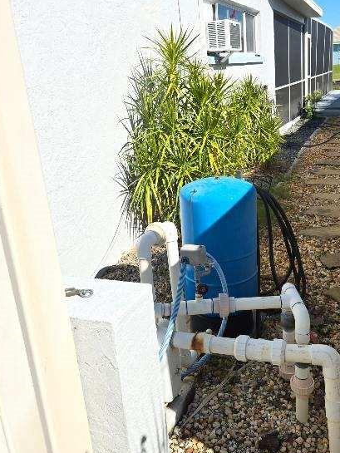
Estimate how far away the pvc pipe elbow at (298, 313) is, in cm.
241.2
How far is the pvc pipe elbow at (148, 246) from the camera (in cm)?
275.6
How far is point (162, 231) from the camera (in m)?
2.850
